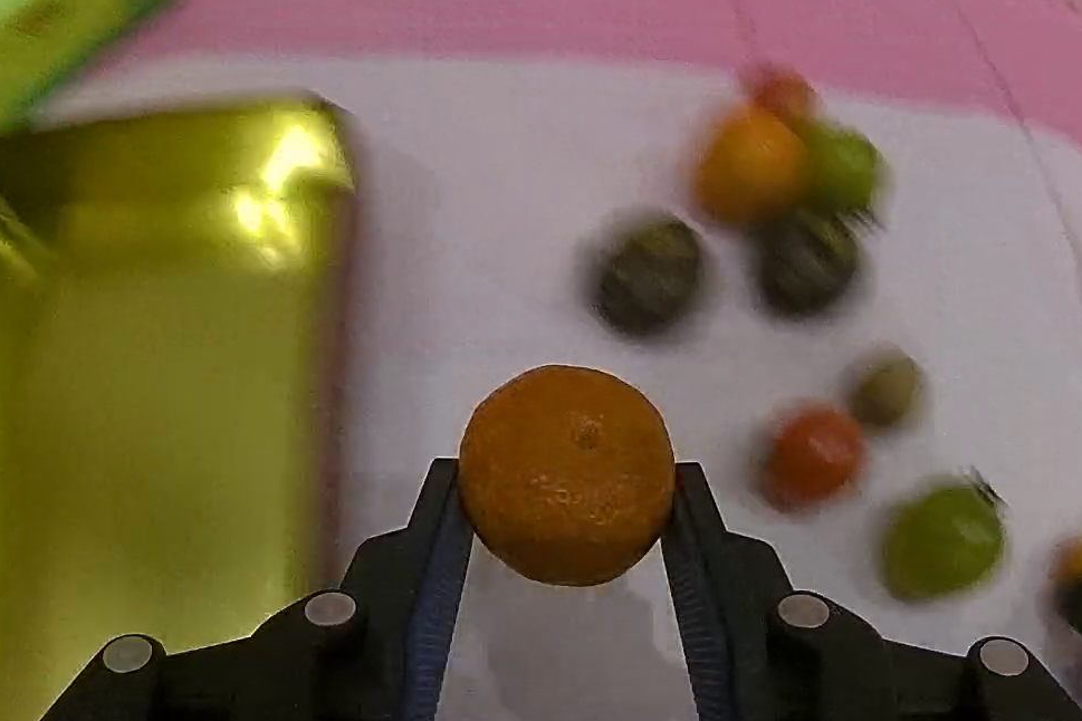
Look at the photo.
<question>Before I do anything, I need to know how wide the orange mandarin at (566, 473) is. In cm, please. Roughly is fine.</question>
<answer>About 3 centimeters, judging by the image.</answer>
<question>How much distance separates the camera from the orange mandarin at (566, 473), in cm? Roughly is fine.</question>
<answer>Estimated at 10 centimeters.</answer>
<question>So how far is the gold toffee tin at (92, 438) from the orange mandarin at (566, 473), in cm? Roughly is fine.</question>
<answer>Roughly 17 centimeters.</answer>
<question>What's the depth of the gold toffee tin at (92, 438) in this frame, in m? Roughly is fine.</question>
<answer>Somewhere near 0.18 meters.</answer>
